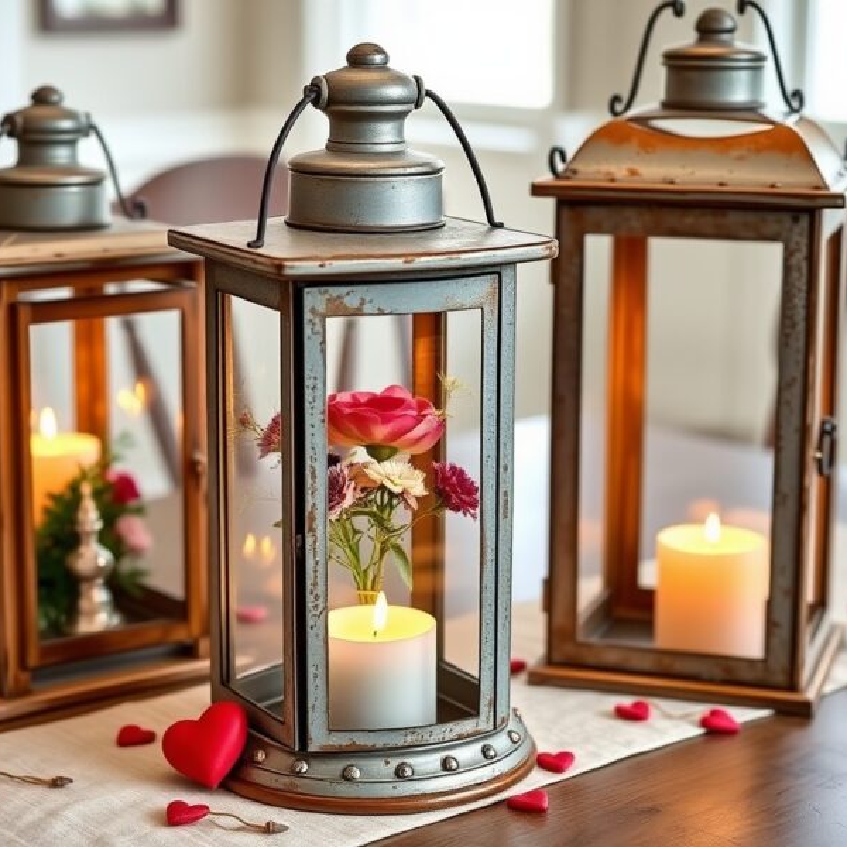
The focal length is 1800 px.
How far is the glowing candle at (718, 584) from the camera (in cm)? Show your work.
Endpoints: (714, 511), (714, 655)
Real size ≈ 11.6 cm
Size in the image = 655 - 511 = 144 px
Depth = focal length · real size / size in the image = 1800 · 11.6 / 144 = 145.0 cm
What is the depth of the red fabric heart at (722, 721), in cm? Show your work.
Endpoints: (699, 722), (740, 724)
Real size ≈ 3.1 cm
Size in the image = √((740 - 699)² + (724 - 722)²) = 41 px
Depth = focal length · real size / size in the image = 1800 · 3.1 / 41 = 136.1 cm
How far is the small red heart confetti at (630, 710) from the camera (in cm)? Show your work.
Endpoints: (613, 710), (651, 710)
Real size ≈ 2.9 cm
Size in the image = 651 - 613 = 38 px
Depth = focal length · real size / size in the image = 1800 · 2.9 / 38 = 137.4 cm
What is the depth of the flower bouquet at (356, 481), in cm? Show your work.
Endpoints: (242, 413), (372, 601)
Real size ≈ 15.2 cm
Size in the image = √((372 - 242)² + (601 - 413)²) = 229 px
Depth = focal length · real size / size in the image = 1800 · 15.2 / 229 = 119.5 cm
